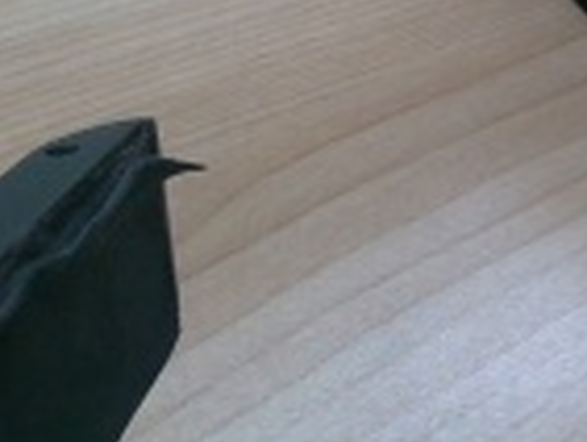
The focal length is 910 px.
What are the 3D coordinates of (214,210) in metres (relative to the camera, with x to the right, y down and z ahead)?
(-0.013, -0.002, 0.171)

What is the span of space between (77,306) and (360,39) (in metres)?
0.120

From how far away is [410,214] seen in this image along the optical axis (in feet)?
0.547

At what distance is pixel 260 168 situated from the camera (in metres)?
0.175

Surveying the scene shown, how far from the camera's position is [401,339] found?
154mm

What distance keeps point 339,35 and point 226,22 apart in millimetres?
24

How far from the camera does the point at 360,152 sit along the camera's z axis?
0.175 metres

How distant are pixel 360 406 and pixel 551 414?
31 millimetres

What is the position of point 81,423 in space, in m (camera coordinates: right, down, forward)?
(-0.018, 0.018, 0.086)

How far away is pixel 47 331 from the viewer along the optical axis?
81 mm

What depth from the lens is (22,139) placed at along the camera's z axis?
183mm

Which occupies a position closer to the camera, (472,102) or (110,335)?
(110,335)

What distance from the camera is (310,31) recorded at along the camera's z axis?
0.193 metres

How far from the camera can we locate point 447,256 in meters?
0.162

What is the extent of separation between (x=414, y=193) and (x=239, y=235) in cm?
3.3

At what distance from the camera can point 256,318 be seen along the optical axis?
0.158m

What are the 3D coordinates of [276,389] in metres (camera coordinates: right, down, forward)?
(-0.002, 0.027, 0.151)

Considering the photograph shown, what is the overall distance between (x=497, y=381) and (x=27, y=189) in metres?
0.088

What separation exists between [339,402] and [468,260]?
0.034 metres

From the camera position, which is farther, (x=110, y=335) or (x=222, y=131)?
(x=222, y=131)
